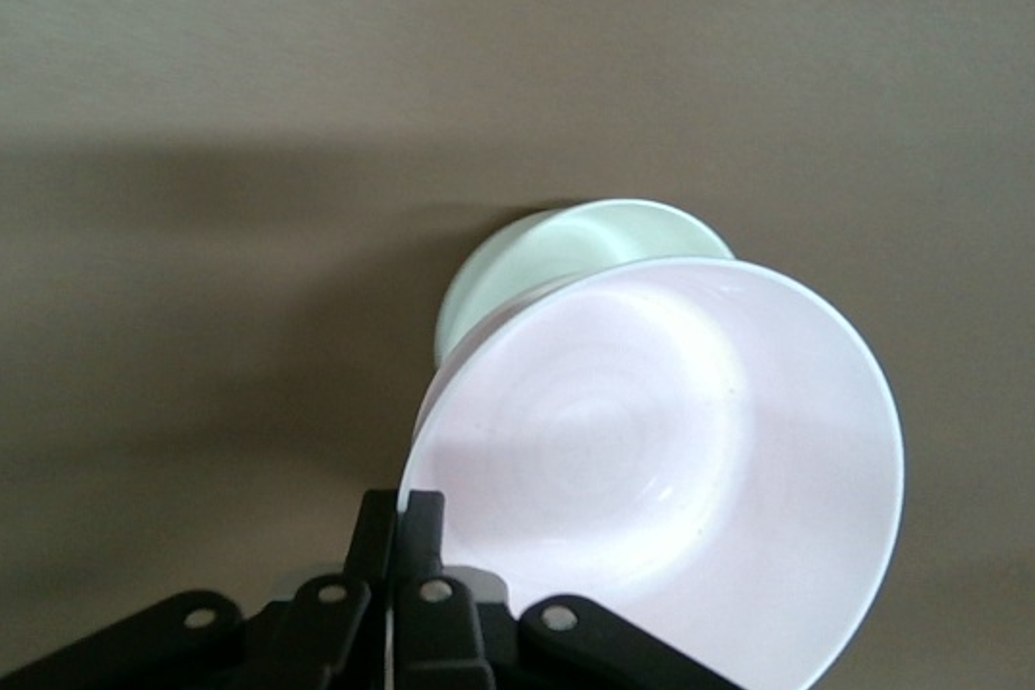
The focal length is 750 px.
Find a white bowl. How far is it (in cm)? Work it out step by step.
Location: (586, 238)
Edges: (443, 304), (687, 214)
Span in the image = √((687 − 443)² + (304 − 214)²) = 260 px
Real span ≈ 10.4 cm
Distance from the camera = focal length × real span / span in the image = 750 × 10.4 / 260 = 30.0 cm
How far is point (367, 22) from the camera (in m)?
0.246
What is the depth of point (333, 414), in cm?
27.5
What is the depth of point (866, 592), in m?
0.170
